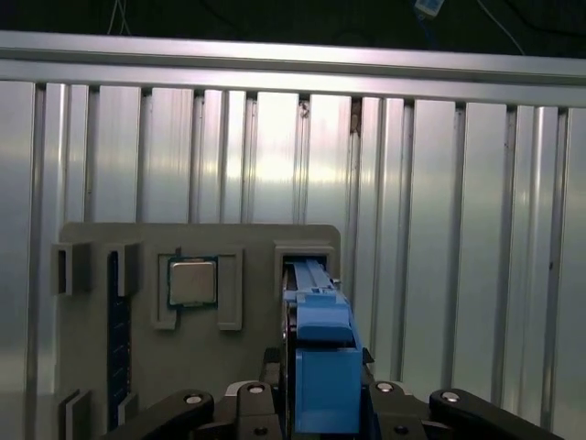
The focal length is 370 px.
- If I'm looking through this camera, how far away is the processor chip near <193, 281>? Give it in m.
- About 0.257 m from the camera.
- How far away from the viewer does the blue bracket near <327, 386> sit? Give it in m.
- I'd estimate 0.115 m.
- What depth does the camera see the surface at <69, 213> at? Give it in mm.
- Close to 275 mm.
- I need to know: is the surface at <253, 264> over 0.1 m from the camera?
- yes
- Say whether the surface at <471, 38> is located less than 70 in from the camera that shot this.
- yes
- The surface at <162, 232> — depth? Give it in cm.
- Roughly 26.5 cm.
